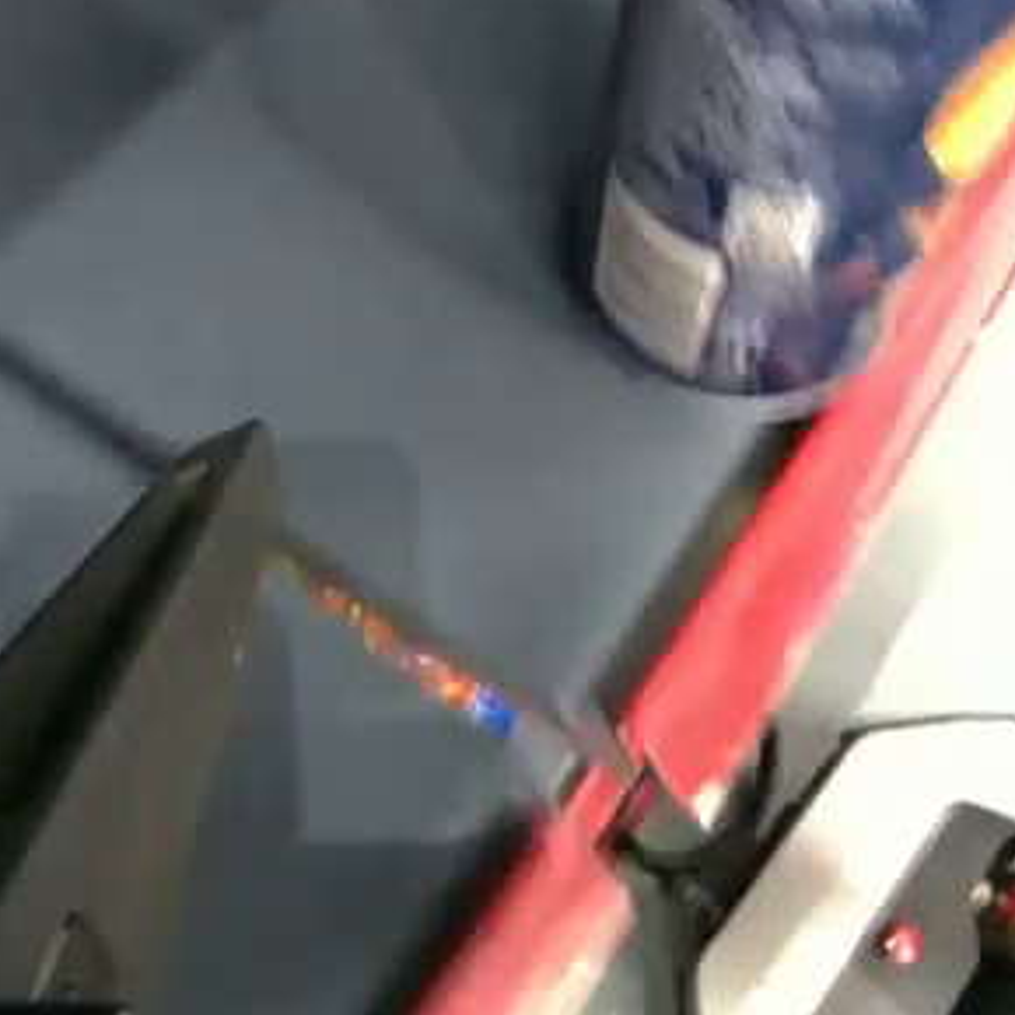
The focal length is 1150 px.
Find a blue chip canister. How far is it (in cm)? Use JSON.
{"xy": [848, 12], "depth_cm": 13.8}
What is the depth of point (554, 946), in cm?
18.5
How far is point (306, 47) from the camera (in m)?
0.234
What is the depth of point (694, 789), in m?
0.214
